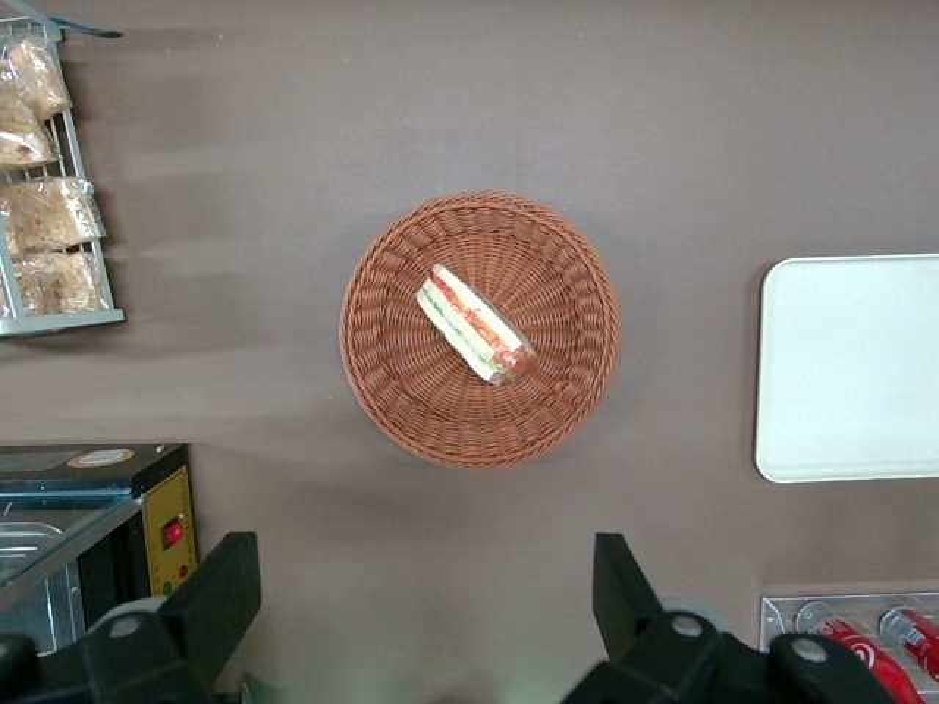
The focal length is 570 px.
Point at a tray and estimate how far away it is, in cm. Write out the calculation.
Position in the image: (848, 336)
Edge pixels: (847, 257), (847, 478)
Size in pixels = 478 - 257 = 221 px
Real size ~ 25.7 cm
Depth = focal length * real size / size in pixels = 570 * 25.7 / 221 = 66.3 cm
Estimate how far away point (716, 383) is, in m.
0.65
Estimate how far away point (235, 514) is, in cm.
66.1
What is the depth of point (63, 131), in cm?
56.6
